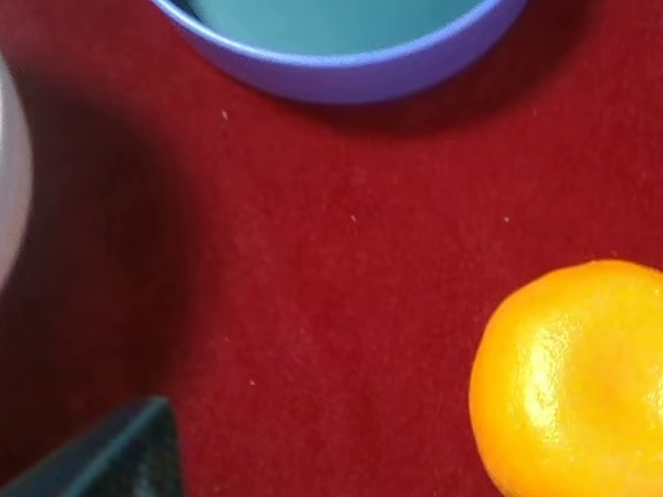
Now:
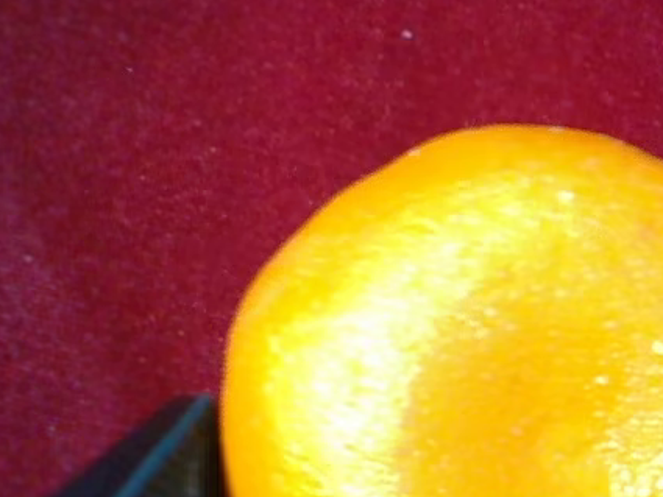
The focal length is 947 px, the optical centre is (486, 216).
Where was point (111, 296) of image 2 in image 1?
[350, 355]
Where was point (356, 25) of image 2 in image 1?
[479, 215]
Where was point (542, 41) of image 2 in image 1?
[577, 224]
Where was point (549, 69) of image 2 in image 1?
[581, 238]
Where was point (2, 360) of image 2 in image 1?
[293, 388]
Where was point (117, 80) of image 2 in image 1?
[355, 242]
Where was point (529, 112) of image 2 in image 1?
[571, 261]
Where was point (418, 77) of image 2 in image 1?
[512, 242]
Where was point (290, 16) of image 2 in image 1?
[445, 210]
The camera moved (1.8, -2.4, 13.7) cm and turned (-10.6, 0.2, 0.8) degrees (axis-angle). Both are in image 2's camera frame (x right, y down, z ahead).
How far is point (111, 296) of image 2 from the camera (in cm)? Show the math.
In image 1: (350, 355)
Lens distortion: small
Without the rotation = (350, 355) rotated by (10.6, -0.2, -0.8) degrees = (349, 181)
Shift in x = 349 - 111 = 238 px
Pixels from centre = 349 - 486 = -137 px
Depth = (focal length * move right - pixels from centre * move ahead) / shift = (947 * 1.8 - (-137) * 13.7) / 238 = (1704.6 - (-1876.9)) / 238 = 3581.5 / 238 = 15.0 cm
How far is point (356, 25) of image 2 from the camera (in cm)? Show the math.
In image 1: (479, 215)
Lens distortion: small
Without the rotation = (479, 215) rotated by (10.6, -0.2, -0.8) degrees = (474, 38)
Shift in x = 474 - 356 = 118 px
Pixels from centre = 474 - 486 = -12 px
Depth = (focal length * move right - pixels from centre * move ahead) / shift = (947 * 1.8 - (-12) * 13.7) / 118 = (1704.6 - (-164.4)) / 118 = 1869 / 118 = 15.8 cm
